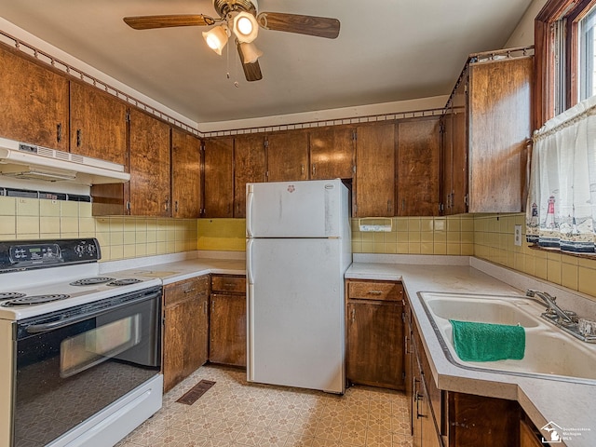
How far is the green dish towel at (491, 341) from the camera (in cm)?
116.4
